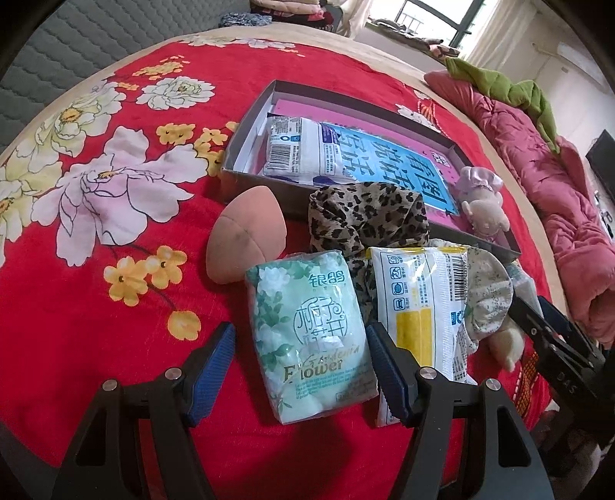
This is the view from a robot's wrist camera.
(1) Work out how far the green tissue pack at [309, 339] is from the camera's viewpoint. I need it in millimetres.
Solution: I'd estimate 100 mm.
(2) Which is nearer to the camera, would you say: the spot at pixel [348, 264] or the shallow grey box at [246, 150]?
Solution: The spot at pixel [348, 264] is the nearer one.
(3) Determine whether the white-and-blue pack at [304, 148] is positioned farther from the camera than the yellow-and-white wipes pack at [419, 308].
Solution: Yes.
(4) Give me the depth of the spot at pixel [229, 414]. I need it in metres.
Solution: Somewhere near 0.095 m.
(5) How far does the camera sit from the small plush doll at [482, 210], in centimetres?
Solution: The depth is 19.1 cm.
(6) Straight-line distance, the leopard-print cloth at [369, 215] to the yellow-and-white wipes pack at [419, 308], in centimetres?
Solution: Around 5.8 cm.
